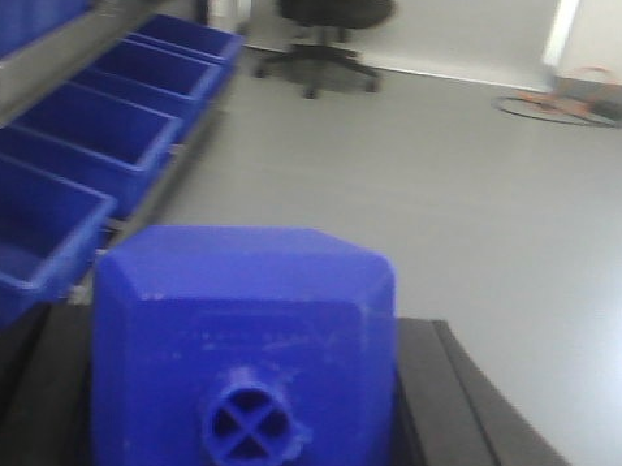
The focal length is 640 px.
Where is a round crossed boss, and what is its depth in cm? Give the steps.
Location: (253, 431)
Edge pixels: (209, 453), (288, 408)
Span in the image = √((288 - 209)² + (453 - 408)²) = 91 px
Actual span ≈ 1.2 cm
Depth = focal length × actual span / span in the image = 640 × 1.2 / 91 = 8.4 cm
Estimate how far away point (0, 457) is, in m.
0.082
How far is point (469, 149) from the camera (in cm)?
260.6
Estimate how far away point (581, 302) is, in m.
1.753
